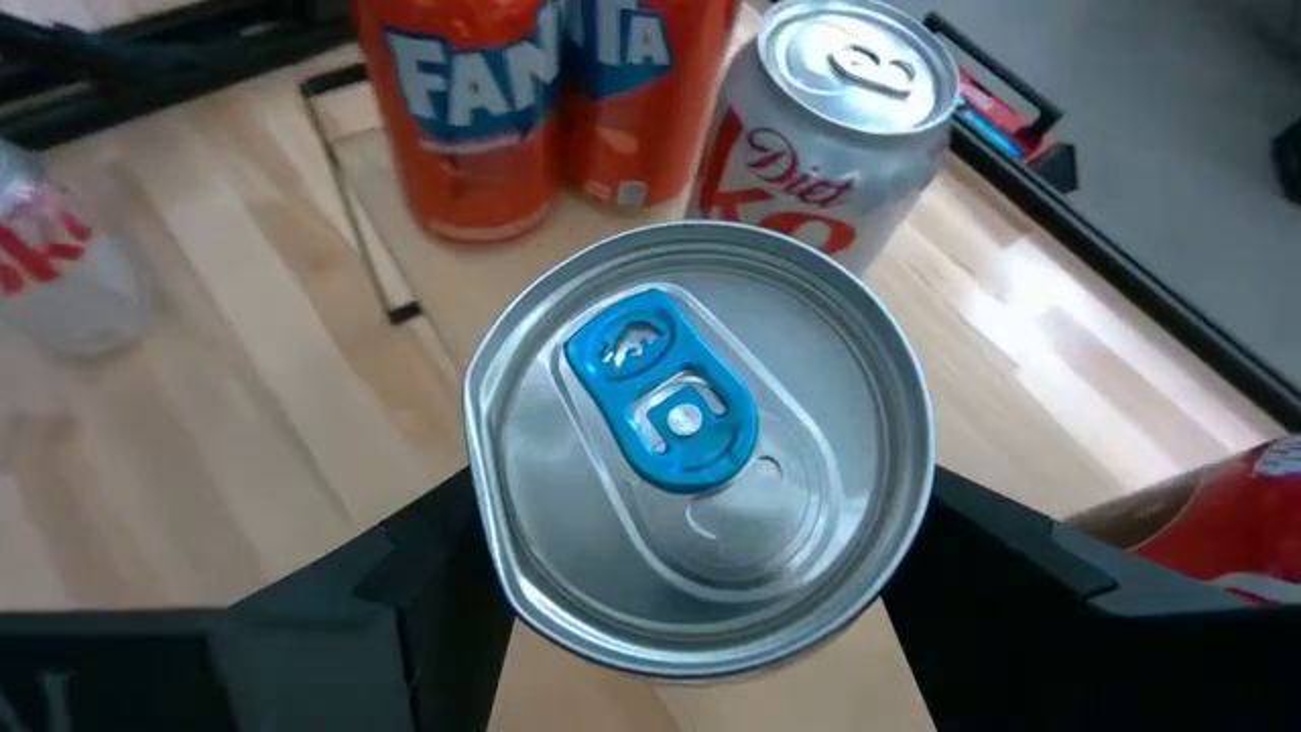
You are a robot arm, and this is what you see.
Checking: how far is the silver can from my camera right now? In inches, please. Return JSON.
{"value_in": 3.3}
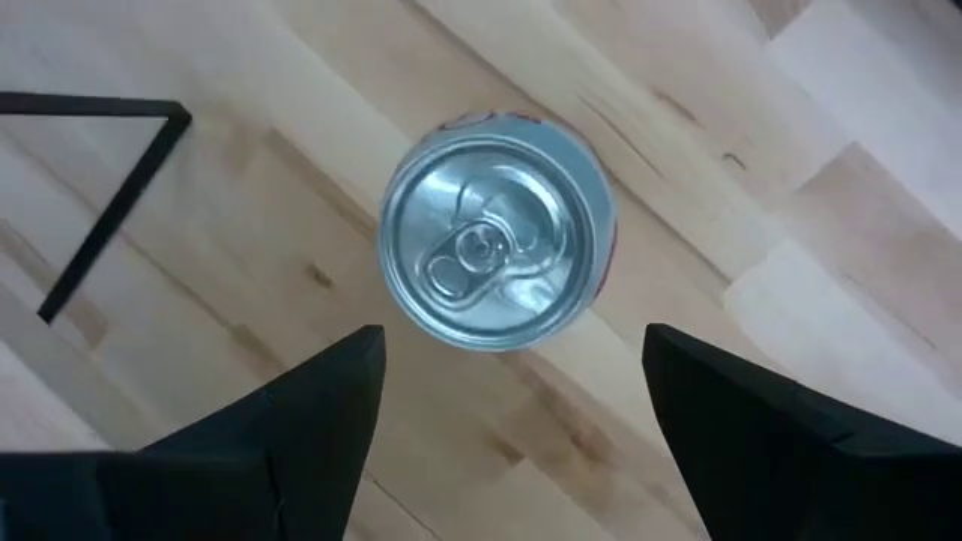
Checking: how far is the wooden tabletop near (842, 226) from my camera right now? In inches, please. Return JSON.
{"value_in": 8.4}
